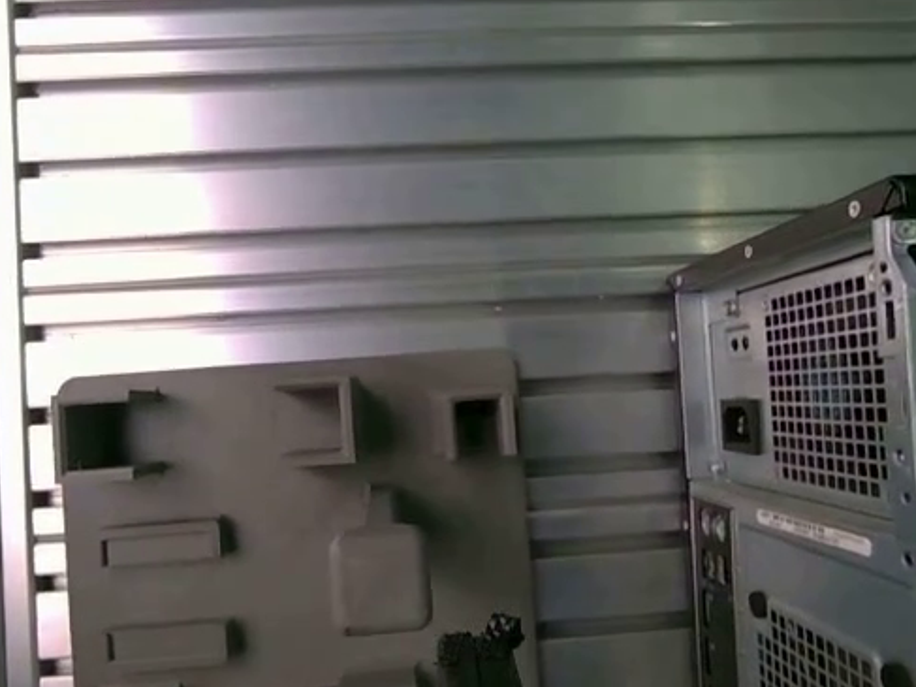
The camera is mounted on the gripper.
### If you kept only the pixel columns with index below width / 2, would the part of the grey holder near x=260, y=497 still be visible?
yes

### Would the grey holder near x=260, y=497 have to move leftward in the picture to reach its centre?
no

